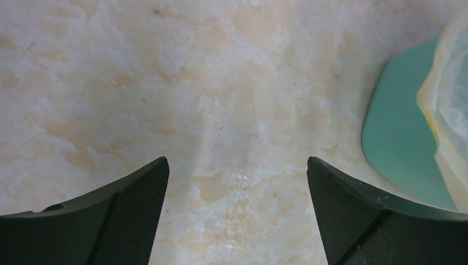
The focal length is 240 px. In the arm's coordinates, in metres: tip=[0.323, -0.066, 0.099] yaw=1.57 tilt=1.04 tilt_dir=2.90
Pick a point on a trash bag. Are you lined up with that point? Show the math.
Trash bag: pixel (442, 93)
Spot straight below the gripper: (204, 162)
Offset right in the picture ~ 0.147 m
Offset up in the picture ~ 0.051 m
Picture right, in the arm's axes = (cos(yaw), sin(yaw)) = (cos(1.57), sin(1.57)) = (0.001, 1.000)
Picture up, in the arm's axes = (-sin(yaw), cos(yaw)) = (-1.000, 0.001)
Move = offset right * picture right + offset up * picture up = 0.147 * (0.001, 1.000) + 0.051 * (-1.000, 0.001) = (-0.051, 0.147) m
Target = tip + move = (0.323, -0.066) + (-0.051, 0.147) = (0.272, 0.081) m
Length of the move = sqrt((-0.051)**2 + 0.147**2) = 0.156 m
Lined up (within 0.02 m)? 0.156 >= 0.02, so no
